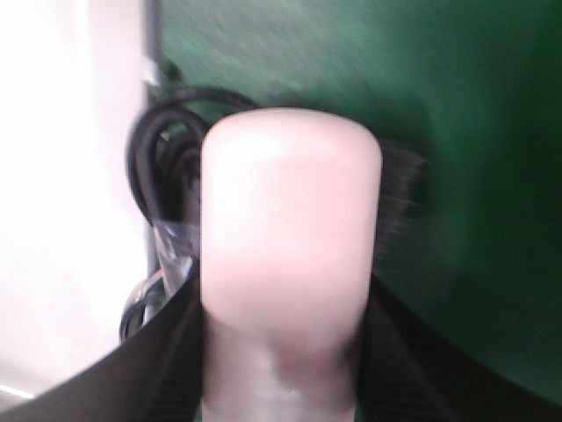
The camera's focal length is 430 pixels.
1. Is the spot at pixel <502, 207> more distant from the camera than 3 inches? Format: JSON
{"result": true}
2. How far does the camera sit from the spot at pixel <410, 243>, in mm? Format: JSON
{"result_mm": 145}
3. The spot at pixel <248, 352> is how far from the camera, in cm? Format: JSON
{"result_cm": 7.9}
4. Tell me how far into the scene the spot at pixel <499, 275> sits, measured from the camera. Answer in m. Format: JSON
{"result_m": 0.141}
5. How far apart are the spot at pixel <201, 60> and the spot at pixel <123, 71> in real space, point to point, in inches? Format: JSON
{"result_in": 1.1}
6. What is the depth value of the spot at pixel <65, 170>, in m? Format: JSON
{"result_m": 0.165}
